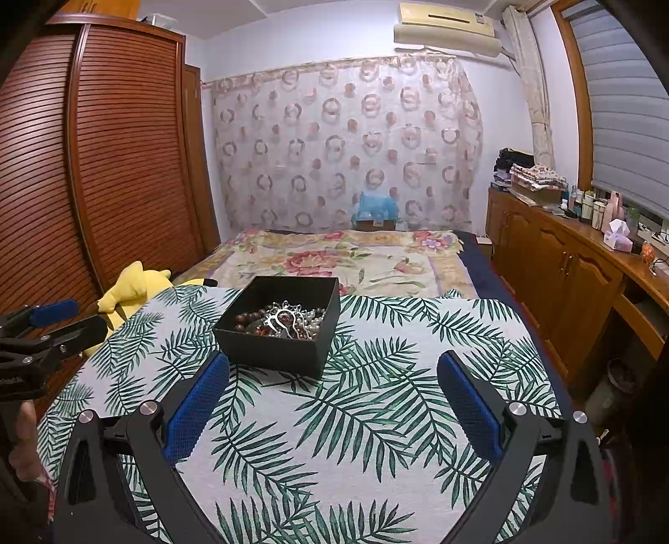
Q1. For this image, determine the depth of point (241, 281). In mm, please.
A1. The camera is 1087 mm from point (241, 281).

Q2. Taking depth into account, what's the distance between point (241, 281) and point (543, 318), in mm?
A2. 1604 mm

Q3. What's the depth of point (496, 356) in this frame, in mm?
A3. It's roughly 262 mm from the lens.

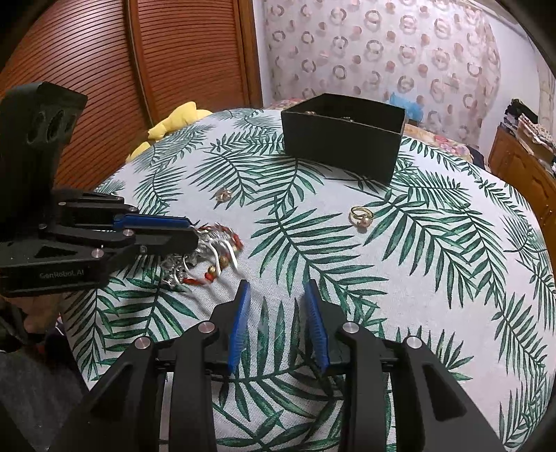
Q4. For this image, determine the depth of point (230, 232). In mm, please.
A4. The camera is 166 mm from point (230, 232).

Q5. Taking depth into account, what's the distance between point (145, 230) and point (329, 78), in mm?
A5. 2188 mm

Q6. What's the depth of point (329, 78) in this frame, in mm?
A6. It's roughly 1608 mm from the lens.

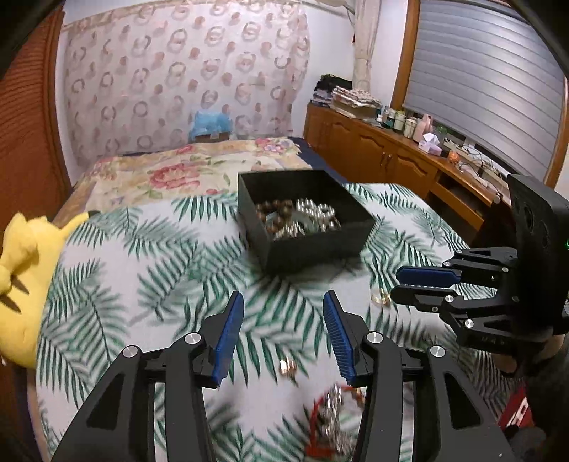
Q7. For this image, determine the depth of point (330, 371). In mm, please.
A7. The camera is 159 mm from point (330, 371).

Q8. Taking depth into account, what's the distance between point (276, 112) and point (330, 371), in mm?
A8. 2165 mm

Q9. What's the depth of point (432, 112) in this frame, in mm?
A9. It's roughly 1222 mm from the lens.

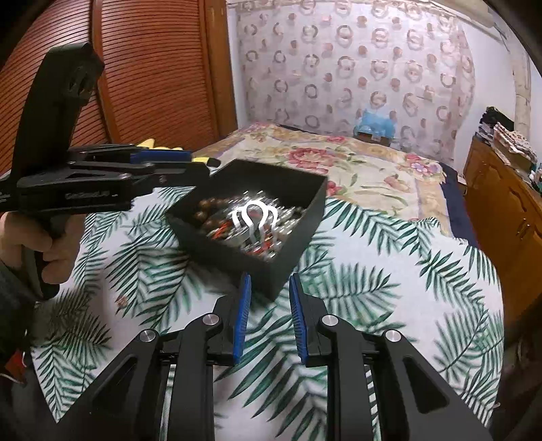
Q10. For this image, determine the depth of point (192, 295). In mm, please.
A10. The camera is 186 mm from point (192, 295).

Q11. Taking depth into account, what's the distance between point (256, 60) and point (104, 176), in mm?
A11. 2273 mm

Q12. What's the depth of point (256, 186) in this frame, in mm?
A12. It's roughly 266 mm from the lens.

